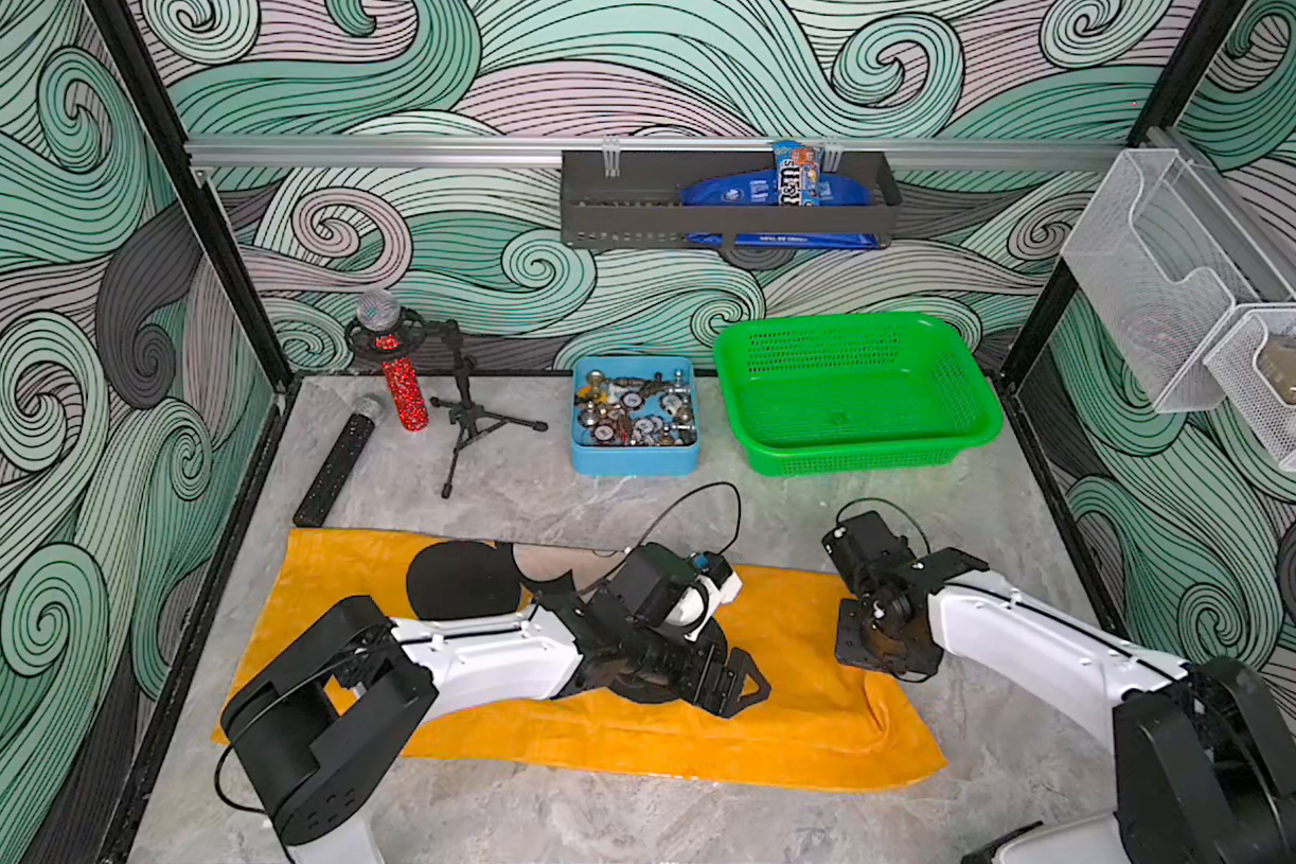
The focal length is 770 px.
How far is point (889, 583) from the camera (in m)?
0.659
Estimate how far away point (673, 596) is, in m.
0.708
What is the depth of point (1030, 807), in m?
0.823
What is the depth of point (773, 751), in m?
0.851
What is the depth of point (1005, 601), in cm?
58.2
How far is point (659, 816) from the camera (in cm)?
81.8
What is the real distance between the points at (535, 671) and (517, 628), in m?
0.036
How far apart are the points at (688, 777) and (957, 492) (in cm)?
55.9
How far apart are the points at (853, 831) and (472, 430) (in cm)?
70.1
